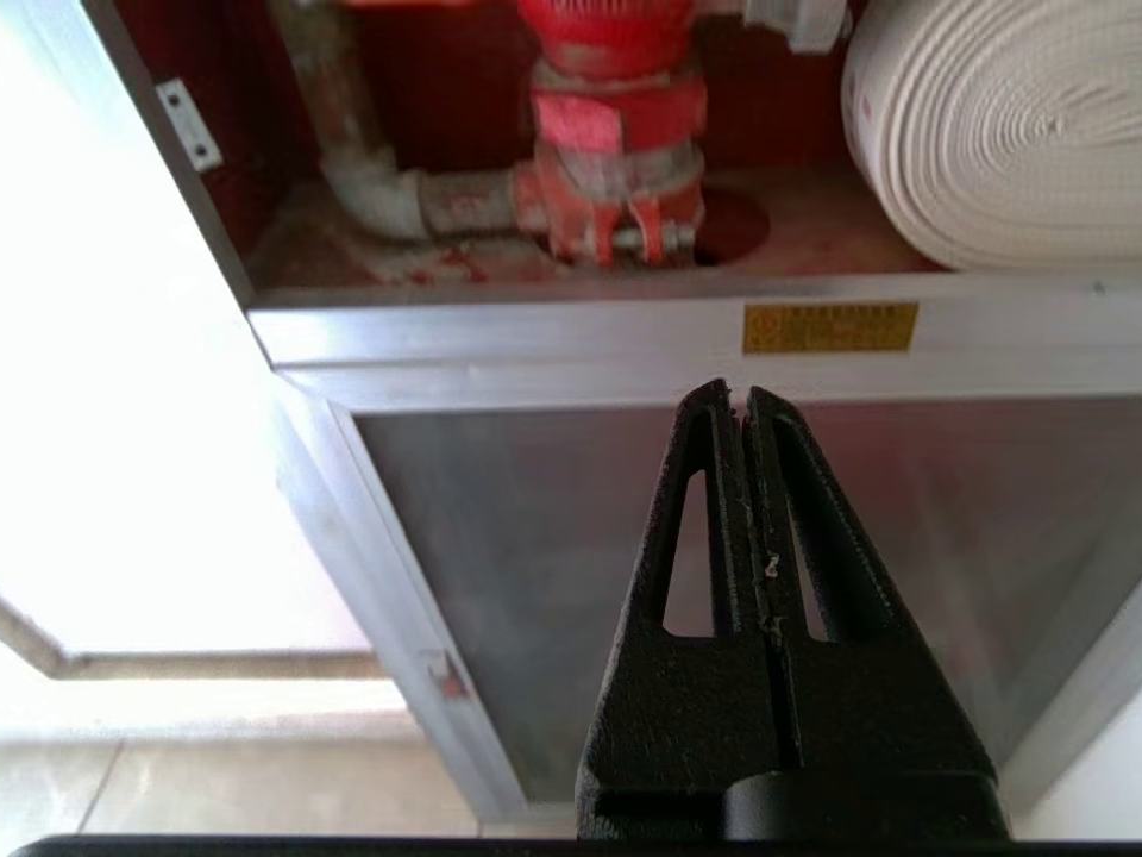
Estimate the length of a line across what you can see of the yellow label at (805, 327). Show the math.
Real size: about 9.4 cm
Edges: (742, 329), (915, 326)
Size in pixels = sqrt((915 - 742)^2 + (329 - 326)^2) = 173 px
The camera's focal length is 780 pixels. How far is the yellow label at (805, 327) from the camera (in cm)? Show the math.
Distance = focal length * real size / size in pixels = 780 * 9.4 / 173 = 42.4 cm
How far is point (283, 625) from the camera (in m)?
1.052
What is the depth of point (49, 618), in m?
1.042
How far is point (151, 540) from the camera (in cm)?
91.8
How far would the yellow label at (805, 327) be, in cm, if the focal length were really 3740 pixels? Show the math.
Distance = focal length * real size / size in pixels = 3740 * 9.4 / 173 = 203.2 cm
